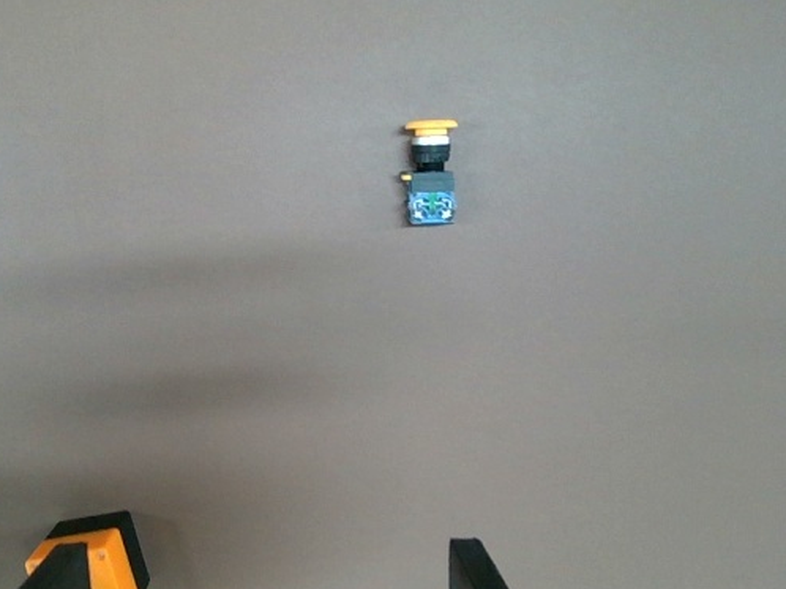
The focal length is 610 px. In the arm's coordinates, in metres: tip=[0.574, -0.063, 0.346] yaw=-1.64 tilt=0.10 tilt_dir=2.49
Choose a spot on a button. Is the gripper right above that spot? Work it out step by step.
Button: pixel (433, 176)
Going straight down, the gripper lands at: (316, 314)
Offset right in the image ≈ 0.090 m
Offset up in the image ≈ 0.111 m
Image right, in the arm's axes = (cos(yaw), sin(yaw)) = (cos(-1.64), sin(-1.64)) = (-0.069, -0.998)
Image up, in the arm's axes = (-sin(yaw), cos(yaw)) = (0.998, -0.069)
Move = offset right × image right + offset up × image up = 0.090 × (-0.069, -0.998) + 0.111 × (0.998, -0.069) = (0.105, -0.097) m
Goal = tip + move = (0.574, -0.063) + (0.105, -0.097) = (0.679, -0.160) m
Distance to move = √(0.105² + (-0.097)²) = 0.143 m
Lined up (within 0.02 m)? 0.143 ≥ 0.02, so no
